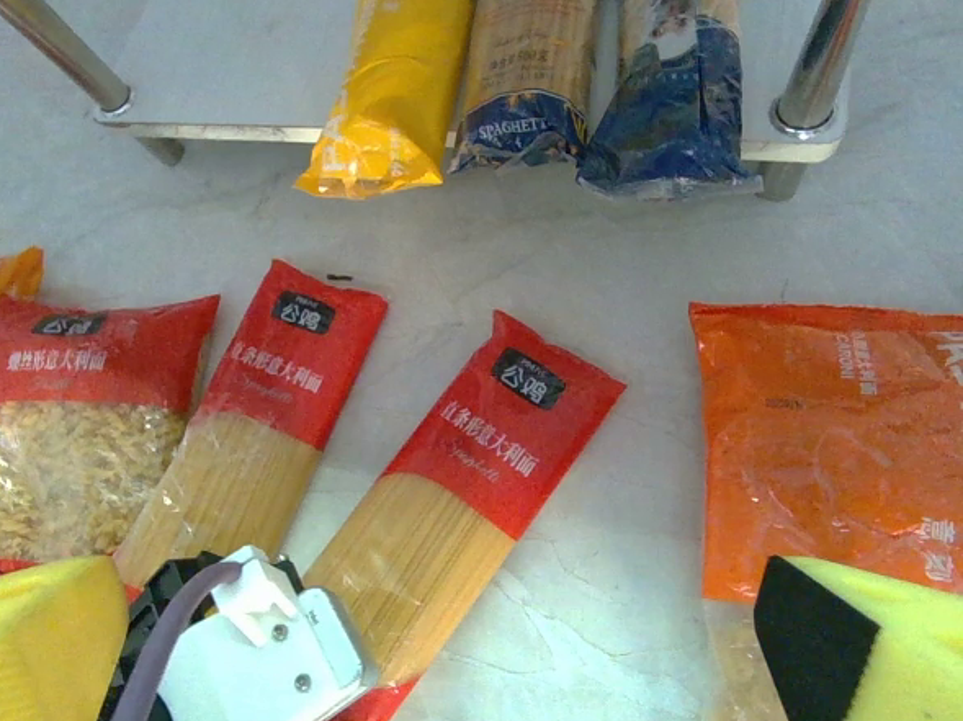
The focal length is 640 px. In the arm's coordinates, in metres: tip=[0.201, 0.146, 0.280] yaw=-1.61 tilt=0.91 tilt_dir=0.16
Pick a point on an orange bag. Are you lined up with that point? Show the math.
Orange bag: at (834, 404)
Where the gripper would land if lowered vertically: (568, 623)
Offset right in the picture: about 0.131 m
Offset up in the picture: about 0.089 m
Picture right, in the arm's axes = (cos(yaw), sin(yaw)) = (cos(-1.61), sin(-1.61)) = (-0.039, -0.999)
Picture up, in the arm's axes = (-sin(yaw), cos(yaw)) = (0.999, -0.039)
Move = offset right * picture right + offset up * picture up = 0.131 * (-0.039, -0.999) + 0.089 * (0.999, -0.039) = (0.084, -0.134) m
New position = tip + move = (0.201, 0.146) + (0.084, -0.134) = (0.285, 0.012) m
Distance to move = sqrt(0.084^2 + (-0.134)^2) = 0.158 m
Lined up (within 0.02 m)? 0.158 >= 0.02, so no
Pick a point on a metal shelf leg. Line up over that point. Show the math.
Metal shelf leg: at (805, 108)
Where the gripper would land if lowered vertically: (568, 623)
Offset right in the picture: about 0.143 m
Offset up in the picture: about 0.232 m
Picture right, in the arm's axes = (cos(yaw), sin(yaw)) = (cos(-1.61), sin(-1.61)) = (-0.039, -0.999)
Picture up, in the arm's axes = (-sin(yaw), cos(yaw)) = (0.999, -0.039)
Move = offset right * picture right + offset up * picture up = 0.143 * (-0.039, -0.999) + 0.232 * (0.999, -0.039) = (0.226, -0.152) m
New position = tip + move = (0.201, 0.146) + (0.226, -0.152) = (0.427, -0.006) m
Distance to move = sqrt(0.226^2 + (-0.152)^2) = 0.272 m
Lined up already (within 0.02 m)? 0.272 >= 0.02, so no
